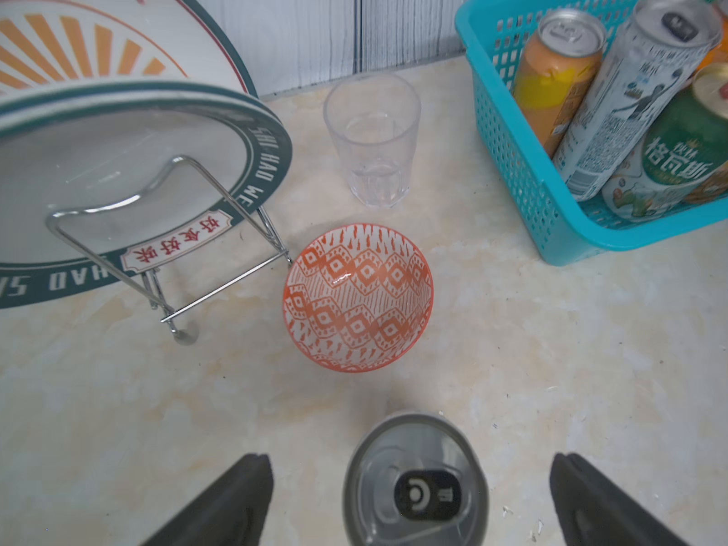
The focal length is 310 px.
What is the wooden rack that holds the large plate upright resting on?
The rack is metal wire rather than wood, and it rests on a pale beige surface.
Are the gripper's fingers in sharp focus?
No, they look blurry.
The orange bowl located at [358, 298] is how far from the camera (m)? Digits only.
0.279
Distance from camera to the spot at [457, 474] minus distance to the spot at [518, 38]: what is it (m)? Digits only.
-0.190
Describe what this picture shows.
A gripper reaches over a pale tabletop that has a patterned bowl, a clear cup, large plates on a wire stand, a basket of drink cans, and a round grey object with a dark label between the gripper's fingers.
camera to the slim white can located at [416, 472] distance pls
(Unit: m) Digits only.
0.109
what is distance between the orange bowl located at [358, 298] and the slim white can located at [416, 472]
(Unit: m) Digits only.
0.178
